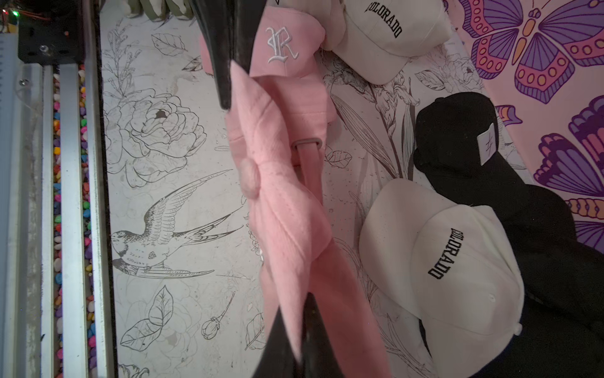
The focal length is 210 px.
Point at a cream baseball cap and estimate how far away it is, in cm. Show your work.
Pixel: (393, 29)
Edges: (339, 42), (443, 42)
Size in pixels = 443 - 339 = 104 px
Real size: about 19.3 cm
Depth = focal length * real size / size in pixels = 210 * 19.3 / 104 = 39.0 cm
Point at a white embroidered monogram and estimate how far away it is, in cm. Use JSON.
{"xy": [273, 42], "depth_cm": 29.2}
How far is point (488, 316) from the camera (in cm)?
23.3
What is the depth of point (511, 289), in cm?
25.2
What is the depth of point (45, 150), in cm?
27.3
